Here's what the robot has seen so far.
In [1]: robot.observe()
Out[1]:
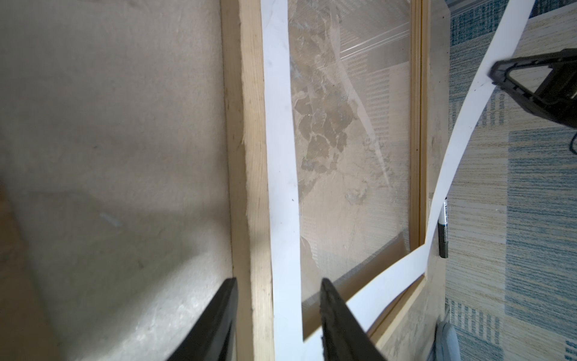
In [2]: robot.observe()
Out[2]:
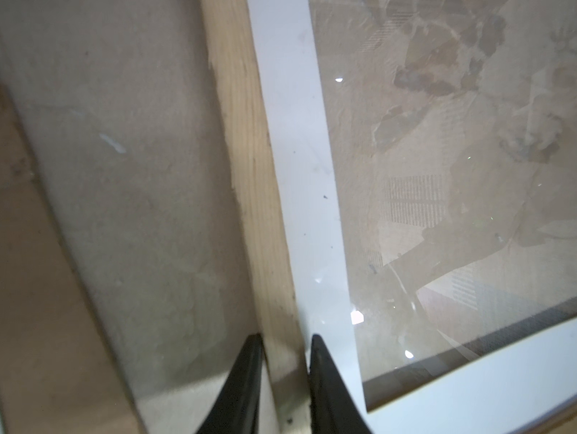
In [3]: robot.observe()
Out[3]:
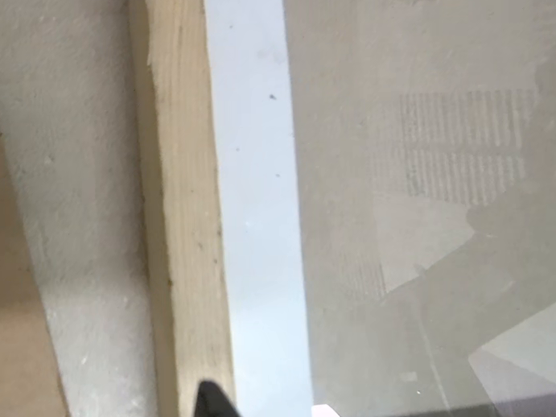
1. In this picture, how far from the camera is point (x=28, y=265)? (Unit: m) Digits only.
0.136
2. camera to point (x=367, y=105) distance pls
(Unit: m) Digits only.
0.174
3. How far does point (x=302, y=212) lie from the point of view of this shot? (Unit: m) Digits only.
0.168
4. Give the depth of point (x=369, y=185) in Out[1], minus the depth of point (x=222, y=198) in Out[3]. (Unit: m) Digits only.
0.080
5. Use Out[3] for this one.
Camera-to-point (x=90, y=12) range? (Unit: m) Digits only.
0.134
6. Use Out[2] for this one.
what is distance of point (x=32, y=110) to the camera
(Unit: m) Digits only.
0.078
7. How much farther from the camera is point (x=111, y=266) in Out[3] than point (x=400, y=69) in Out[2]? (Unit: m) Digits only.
0.037
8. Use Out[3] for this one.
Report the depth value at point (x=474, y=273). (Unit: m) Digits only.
0.196
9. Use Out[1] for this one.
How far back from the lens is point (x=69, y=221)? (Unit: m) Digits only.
0.078
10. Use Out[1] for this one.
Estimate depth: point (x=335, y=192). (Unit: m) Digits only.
0.191
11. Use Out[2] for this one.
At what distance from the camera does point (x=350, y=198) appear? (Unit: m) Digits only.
0.110
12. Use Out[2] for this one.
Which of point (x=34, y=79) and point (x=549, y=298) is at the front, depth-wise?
point (x=34, y=79)
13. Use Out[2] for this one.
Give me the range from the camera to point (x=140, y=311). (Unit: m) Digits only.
0.093
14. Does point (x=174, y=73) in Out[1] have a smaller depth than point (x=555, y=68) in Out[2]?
Yes
